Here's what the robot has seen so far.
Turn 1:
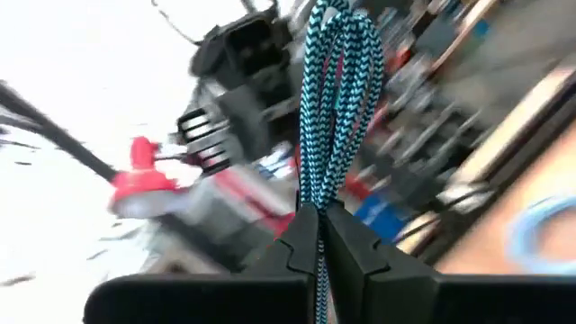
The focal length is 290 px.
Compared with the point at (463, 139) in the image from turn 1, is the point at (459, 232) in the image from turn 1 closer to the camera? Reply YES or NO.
YES

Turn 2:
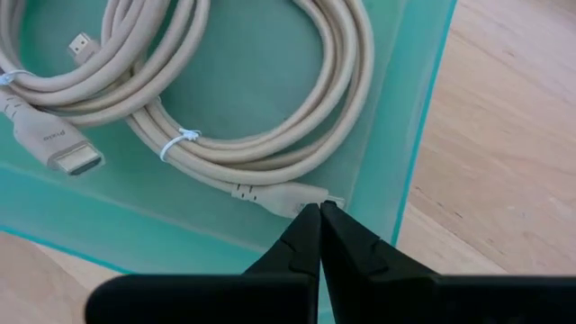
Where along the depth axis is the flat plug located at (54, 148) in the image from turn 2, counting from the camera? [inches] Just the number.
4.8

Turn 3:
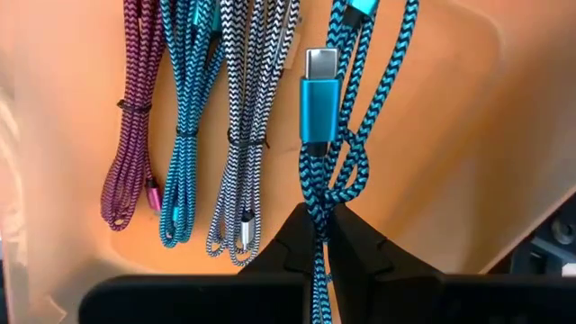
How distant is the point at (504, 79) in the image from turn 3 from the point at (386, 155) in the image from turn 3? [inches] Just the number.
2.5

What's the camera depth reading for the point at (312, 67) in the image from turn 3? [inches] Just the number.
3.5

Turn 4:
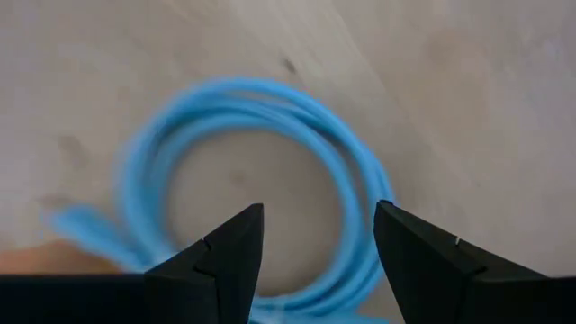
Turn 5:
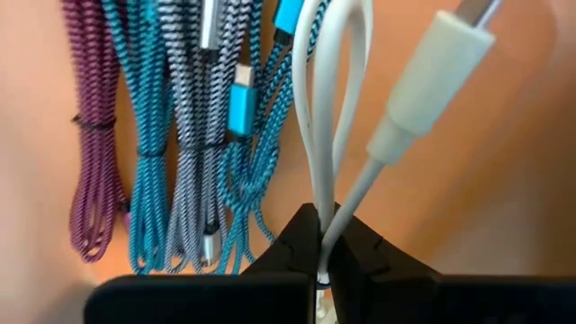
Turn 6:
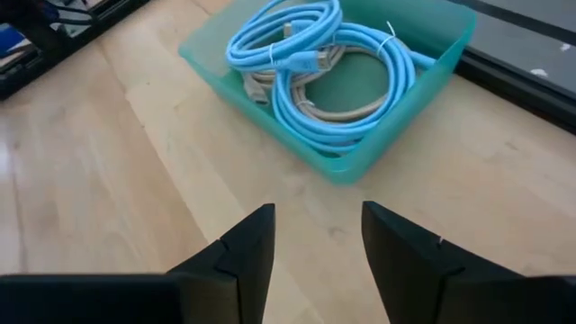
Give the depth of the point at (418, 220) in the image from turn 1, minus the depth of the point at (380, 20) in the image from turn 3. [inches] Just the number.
23.2

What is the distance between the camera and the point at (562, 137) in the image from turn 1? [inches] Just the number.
20.1

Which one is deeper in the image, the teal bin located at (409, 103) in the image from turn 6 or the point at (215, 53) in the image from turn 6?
point at (215, 53) in the image from turn 6

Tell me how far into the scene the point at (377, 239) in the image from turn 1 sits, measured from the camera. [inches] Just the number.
2.9

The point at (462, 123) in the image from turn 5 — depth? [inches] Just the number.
4.7

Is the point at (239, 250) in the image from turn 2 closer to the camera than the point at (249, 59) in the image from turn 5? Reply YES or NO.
NO

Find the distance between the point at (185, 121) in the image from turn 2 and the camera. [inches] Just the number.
6.4

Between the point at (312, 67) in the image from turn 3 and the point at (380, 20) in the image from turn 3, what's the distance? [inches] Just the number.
2.7

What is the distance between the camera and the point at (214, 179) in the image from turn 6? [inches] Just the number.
12.5

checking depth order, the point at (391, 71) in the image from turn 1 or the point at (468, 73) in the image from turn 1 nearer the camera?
point at (391, 71) in the image from turn 1

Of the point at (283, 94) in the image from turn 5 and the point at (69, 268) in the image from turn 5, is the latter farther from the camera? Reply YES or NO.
YES

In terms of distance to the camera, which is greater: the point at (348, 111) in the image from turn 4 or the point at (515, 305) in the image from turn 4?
point at (348, 111) in the image from turn 4

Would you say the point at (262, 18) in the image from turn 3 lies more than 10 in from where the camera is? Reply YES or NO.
NO

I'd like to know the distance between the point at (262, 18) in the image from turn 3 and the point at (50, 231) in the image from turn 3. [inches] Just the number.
6.9

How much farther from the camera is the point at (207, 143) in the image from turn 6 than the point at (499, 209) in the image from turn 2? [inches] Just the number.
7.8

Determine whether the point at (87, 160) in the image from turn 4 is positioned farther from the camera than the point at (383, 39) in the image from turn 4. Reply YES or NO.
YES

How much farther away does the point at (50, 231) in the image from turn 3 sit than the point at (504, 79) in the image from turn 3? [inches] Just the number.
1.6

